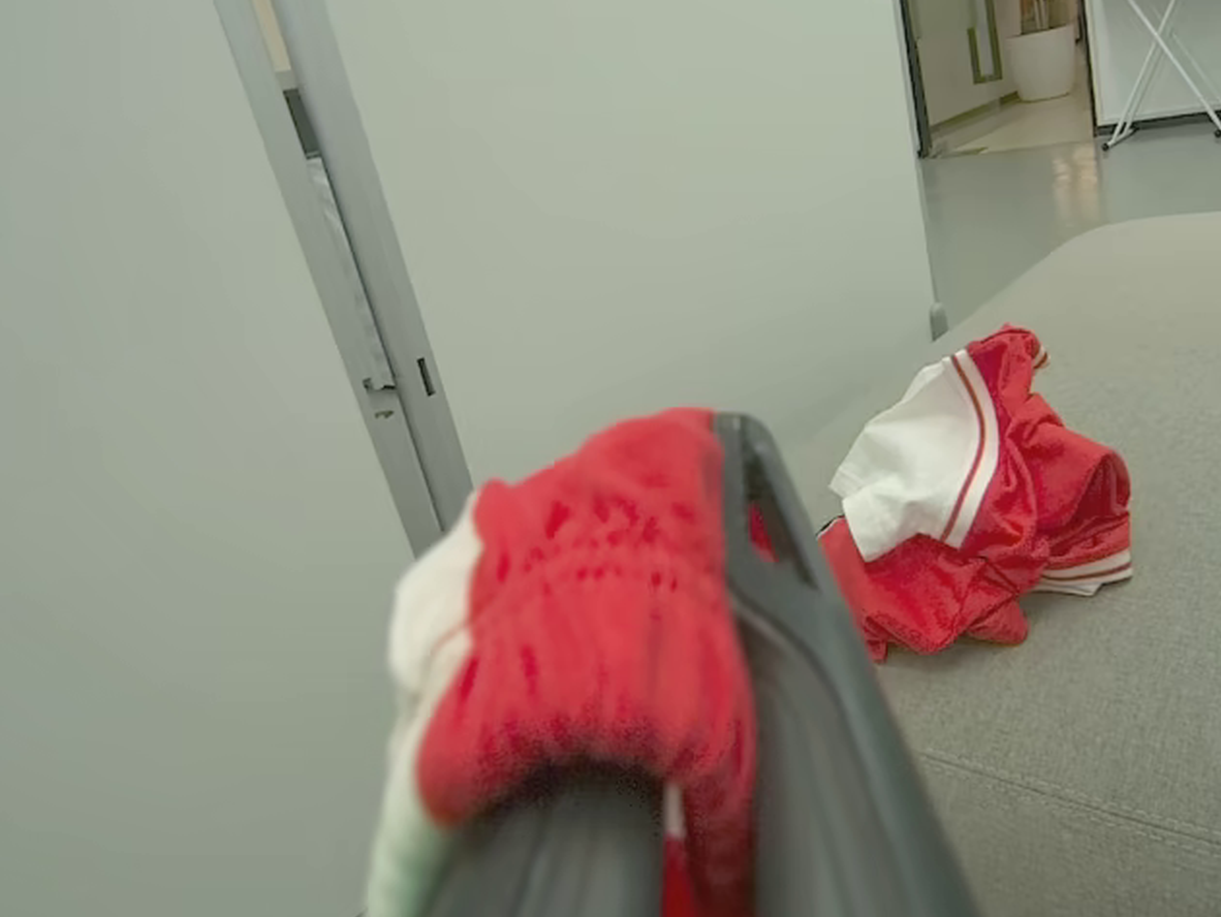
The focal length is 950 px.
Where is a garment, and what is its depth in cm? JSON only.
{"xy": [983, 493], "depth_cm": 51.3}
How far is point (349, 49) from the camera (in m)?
0.77
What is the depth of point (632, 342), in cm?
103.9
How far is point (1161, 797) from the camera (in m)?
0.42
